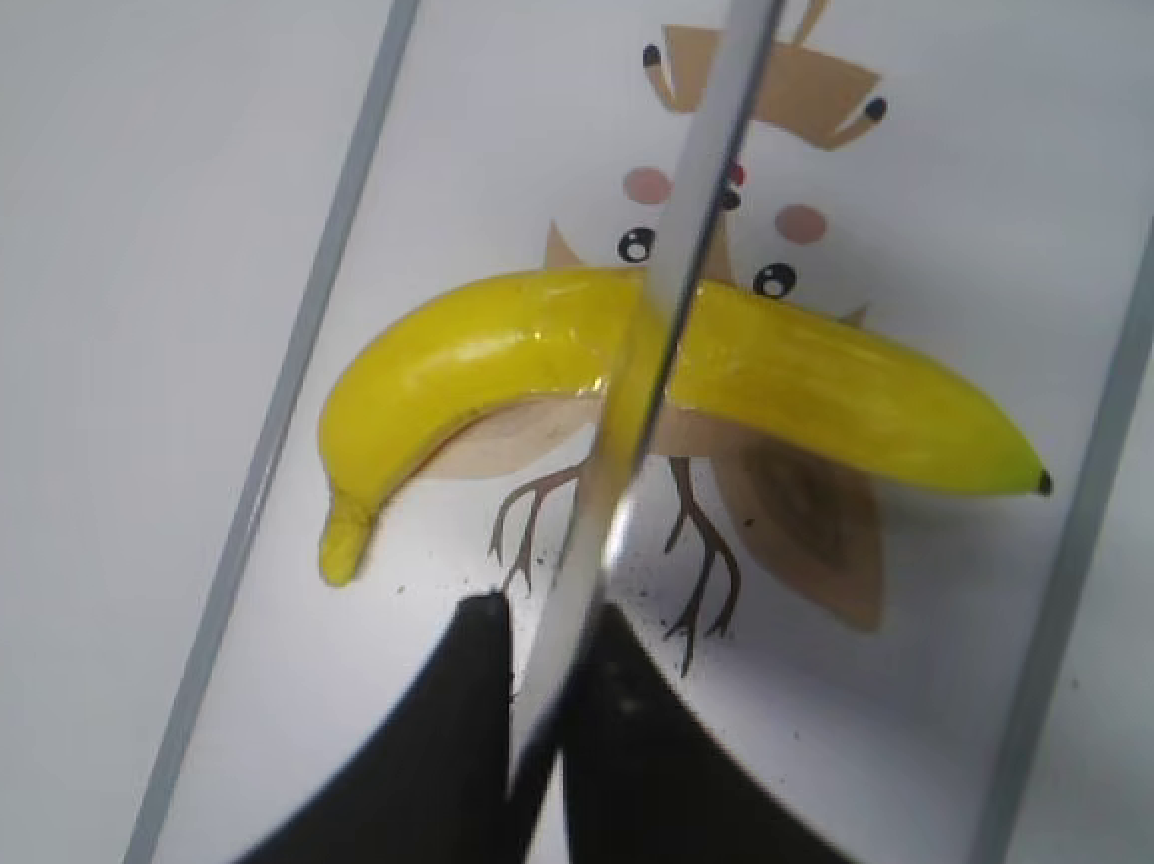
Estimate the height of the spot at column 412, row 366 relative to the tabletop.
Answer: 3.6 centimeters
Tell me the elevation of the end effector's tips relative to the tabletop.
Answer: 16.0 centimeters
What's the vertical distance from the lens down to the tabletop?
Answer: 28.1 centimeters
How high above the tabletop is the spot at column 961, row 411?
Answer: 3.4 centimeters
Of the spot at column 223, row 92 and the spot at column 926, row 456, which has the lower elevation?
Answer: the spot at column 223, row 92
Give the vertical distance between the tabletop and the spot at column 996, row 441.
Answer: 3.2 centimeters
